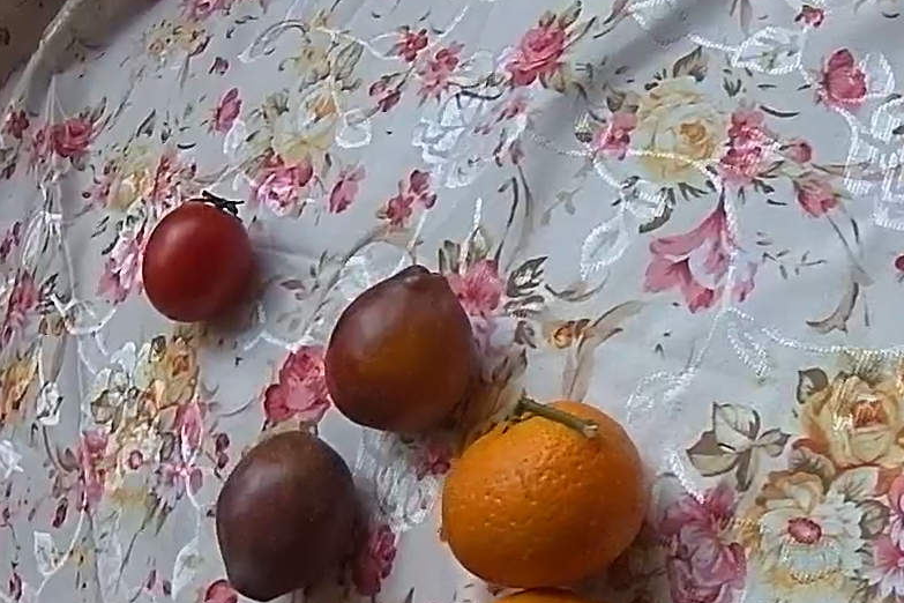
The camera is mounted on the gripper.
> Would a gripper moving from the cherry tomato at 196,255 to the small orange at 543,500 need to go leftward in the frame?
No.
> If a finger tracing straight across the picture must touch the small orange at 543,500 before the cherry tomato at 196,255, does it start from the right or left?
Right.
> With image rows numbered from the top starting at zero, is the row number of the small orange at 543,500 smaller than that of the cherry tomato at 196,255?
No.
